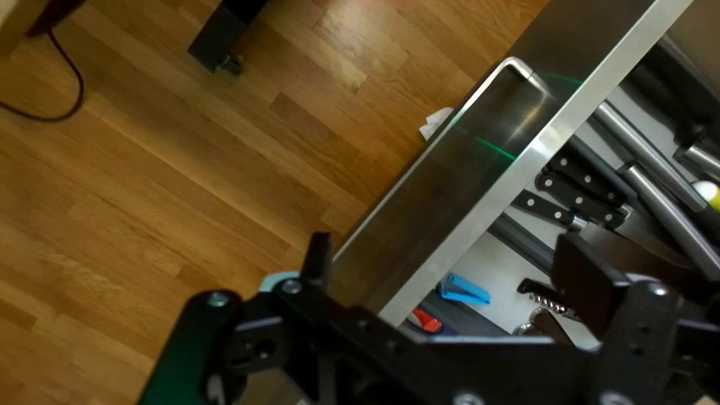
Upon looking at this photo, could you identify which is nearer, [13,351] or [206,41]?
[206,41]

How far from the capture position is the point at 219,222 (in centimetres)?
116.4

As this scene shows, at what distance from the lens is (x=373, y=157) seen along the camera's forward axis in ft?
3.770

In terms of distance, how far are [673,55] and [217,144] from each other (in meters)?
0.988

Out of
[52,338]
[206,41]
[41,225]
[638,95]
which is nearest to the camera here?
[638,95]

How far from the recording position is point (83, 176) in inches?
43.16

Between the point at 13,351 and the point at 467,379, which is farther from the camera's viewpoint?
the point at 13,351

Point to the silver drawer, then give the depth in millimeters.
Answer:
[493, 203], 284 millimeters

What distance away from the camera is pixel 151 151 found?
109.2 cm

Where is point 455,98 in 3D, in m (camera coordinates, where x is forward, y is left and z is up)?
(1.125, -0.252, 0.288)

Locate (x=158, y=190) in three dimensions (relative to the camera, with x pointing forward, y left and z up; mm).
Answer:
(1123, 557, 37)

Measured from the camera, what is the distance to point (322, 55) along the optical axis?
1059 mm

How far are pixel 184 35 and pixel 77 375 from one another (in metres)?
1.070

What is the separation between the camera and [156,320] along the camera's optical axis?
4.061 ft

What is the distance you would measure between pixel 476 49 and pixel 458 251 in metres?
0.944

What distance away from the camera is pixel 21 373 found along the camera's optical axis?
124.9 centimetres

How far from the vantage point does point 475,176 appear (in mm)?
317

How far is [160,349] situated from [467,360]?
4.615ft
